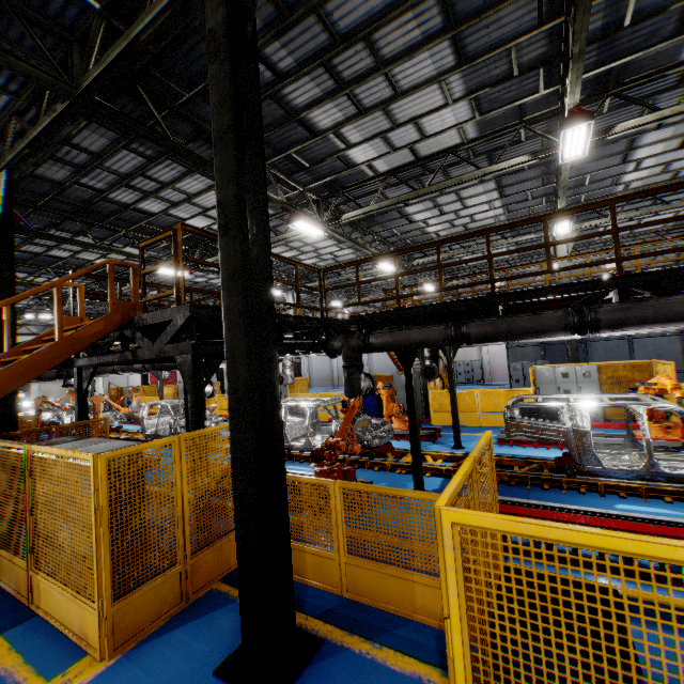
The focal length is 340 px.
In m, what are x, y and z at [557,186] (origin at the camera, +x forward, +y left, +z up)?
(12.71, -8.00, 5.78)

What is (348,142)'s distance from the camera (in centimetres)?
960

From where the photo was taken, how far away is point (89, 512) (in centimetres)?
400

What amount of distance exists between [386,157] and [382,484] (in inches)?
369

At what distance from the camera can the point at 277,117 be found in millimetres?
8398

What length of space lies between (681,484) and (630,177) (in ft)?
39.2

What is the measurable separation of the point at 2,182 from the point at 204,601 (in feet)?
32.5

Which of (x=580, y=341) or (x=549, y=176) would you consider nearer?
(x=549, y=176)

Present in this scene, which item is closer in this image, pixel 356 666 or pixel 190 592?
pixel 356 666

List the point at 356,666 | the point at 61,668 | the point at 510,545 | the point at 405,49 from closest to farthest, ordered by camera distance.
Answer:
the point at 510,545
the point at 356,666
the point at 61,668
the point at 405,49

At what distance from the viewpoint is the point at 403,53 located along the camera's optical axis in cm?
691

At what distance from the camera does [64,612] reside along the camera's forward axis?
14.1ft

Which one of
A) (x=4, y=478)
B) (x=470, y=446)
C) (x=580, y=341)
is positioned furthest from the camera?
(x=580, y=341)

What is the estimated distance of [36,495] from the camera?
4781 mm

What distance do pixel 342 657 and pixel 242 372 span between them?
3.18m

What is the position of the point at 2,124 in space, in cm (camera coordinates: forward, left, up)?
(775, 769, 493)

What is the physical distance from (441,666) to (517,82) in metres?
10.7

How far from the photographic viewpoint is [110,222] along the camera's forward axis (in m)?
13.4

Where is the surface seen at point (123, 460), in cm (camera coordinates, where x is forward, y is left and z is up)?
(414, 265, -143)

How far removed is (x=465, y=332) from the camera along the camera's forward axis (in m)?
6.56

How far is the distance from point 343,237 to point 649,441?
11.1 m

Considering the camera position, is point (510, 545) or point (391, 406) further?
point (391, 406)

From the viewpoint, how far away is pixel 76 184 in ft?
34.4
